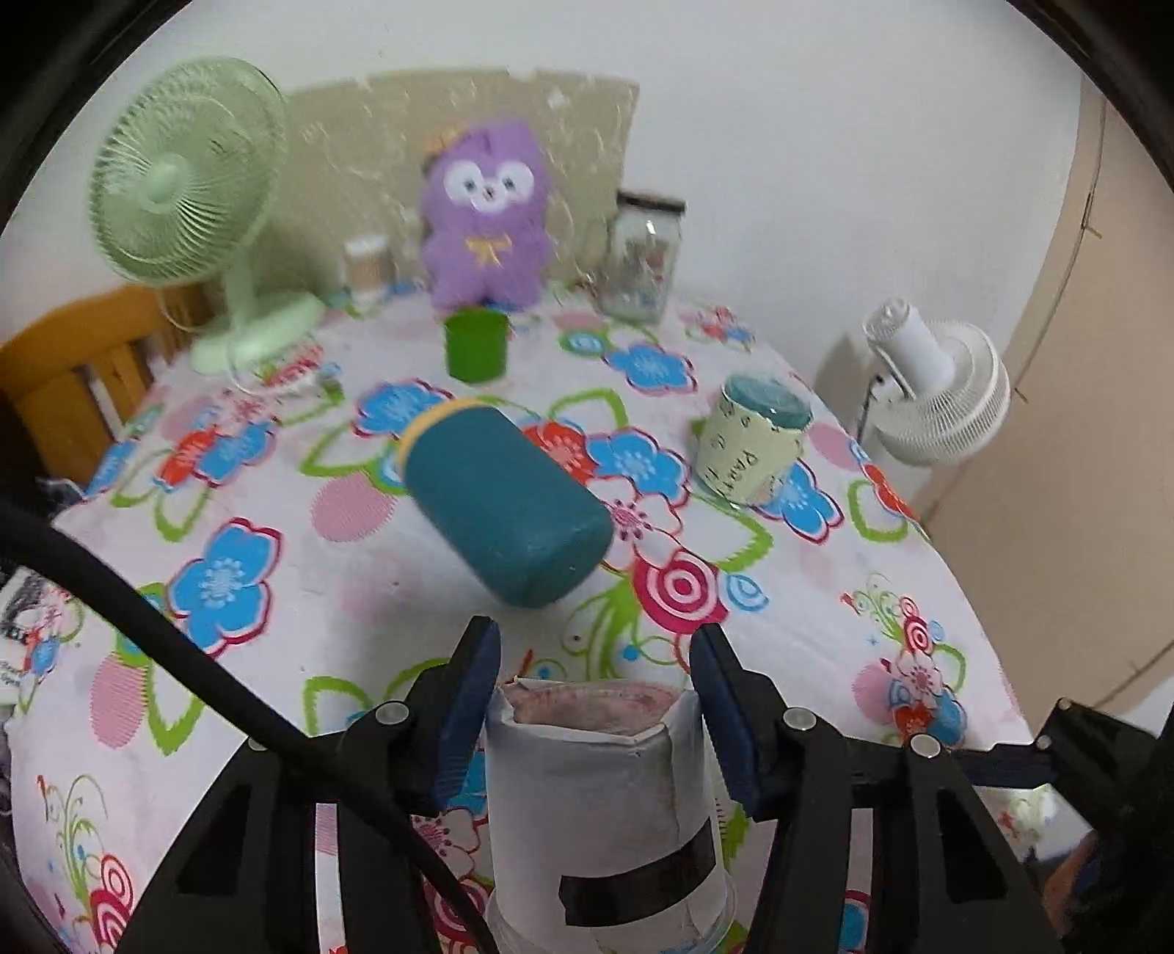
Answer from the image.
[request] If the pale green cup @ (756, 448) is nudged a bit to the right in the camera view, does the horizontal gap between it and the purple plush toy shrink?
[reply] no
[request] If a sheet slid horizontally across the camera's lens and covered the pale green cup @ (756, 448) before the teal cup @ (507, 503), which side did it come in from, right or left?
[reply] right
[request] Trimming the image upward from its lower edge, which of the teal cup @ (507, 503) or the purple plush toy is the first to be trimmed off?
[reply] the teal cup
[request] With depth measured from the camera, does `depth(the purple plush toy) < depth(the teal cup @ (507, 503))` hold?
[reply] no
